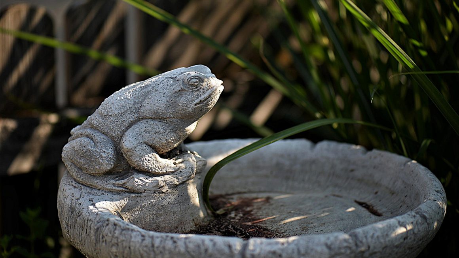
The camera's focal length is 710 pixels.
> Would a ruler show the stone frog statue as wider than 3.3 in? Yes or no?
Yes
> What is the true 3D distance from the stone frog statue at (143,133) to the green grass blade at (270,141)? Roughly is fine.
Close to 5 in.
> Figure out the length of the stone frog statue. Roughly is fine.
7 in end to end.
